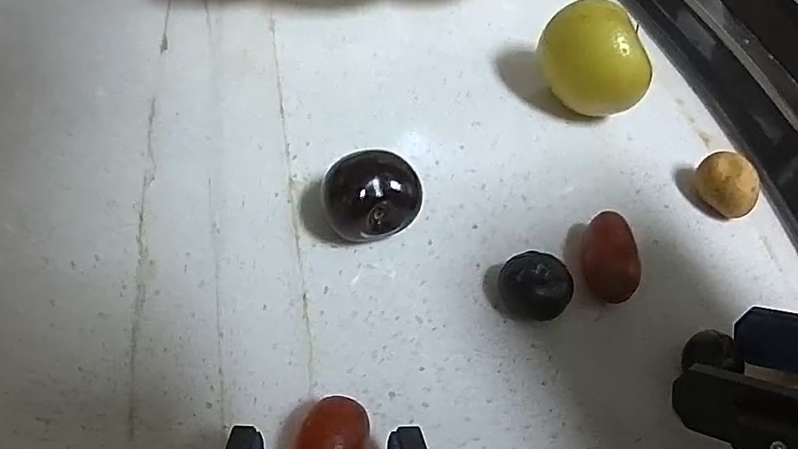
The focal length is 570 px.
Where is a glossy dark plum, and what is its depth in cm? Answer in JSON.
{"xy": [371, 198], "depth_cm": 15.7}
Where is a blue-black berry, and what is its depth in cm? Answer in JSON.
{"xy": [533, 286], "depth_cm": 15.4}
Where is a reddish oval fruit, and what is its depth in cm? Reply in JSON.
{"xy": [610, 257], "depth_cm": 15.8}
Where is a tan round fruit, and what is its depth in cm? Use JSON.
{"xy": [726, 184], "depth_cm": 17.4}
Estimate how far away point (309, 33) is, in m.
0.23
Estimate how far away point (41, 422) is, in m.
0.14
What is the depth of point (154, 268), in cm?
16.7
